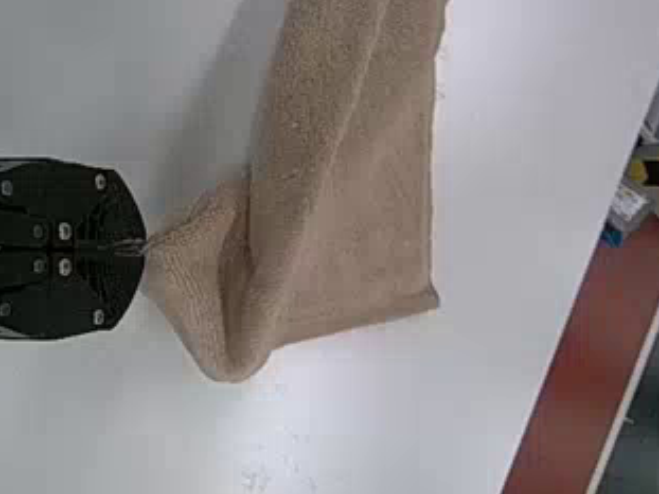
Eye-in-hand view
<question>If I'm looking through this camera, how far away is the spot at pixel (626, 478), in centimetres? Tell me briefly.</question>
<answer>From the viewpoint of this photo, the spot at pixel (626, 478) is 278.2 centimetres away.</answer>
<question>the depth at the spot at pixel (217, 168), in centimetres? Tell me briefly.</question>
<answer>The camera sees the spot at pixel (217, 168) at a depth of 28.9 centimetres.</answer>
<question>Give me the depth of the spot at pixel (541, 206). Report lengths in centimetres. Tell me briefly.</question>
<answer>In camera coordinates, the spot at pixel (541, 206) has a depth of 47.0 centimetres.</answer>
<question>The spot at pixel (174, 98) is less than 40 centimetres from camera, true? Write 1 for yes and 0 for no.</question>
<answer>1</answer>
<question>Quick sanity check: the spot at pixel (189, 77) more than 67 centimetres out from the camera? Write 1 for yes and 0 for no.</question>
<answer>0</answer>
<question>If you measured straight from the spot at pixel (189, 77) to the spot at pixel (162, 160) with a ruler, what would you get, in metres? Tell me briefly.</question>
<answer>Going straight from the spot at pixel (189, 77) to the spot at pixel (162, 160) covers 0.053 metres.</answer>
